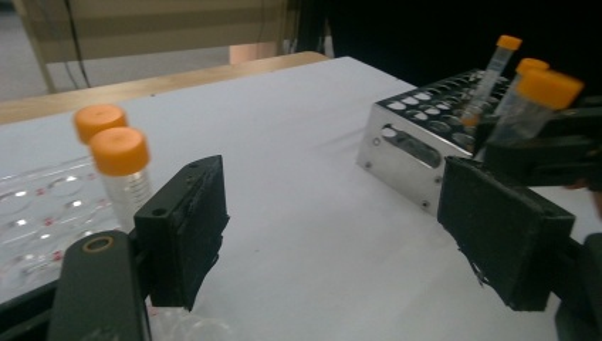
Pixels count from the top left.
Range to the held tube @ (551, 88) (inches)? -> 5.1 in.
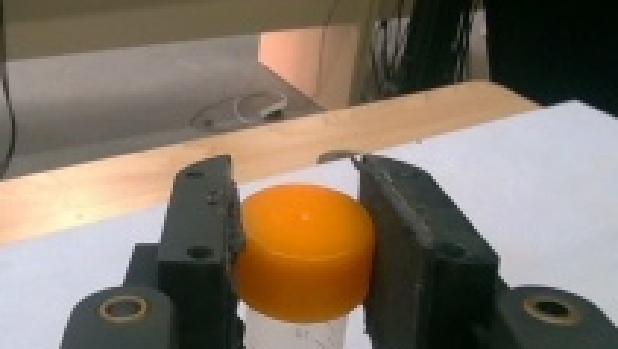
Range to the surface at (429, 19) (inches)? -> 61.0 in.
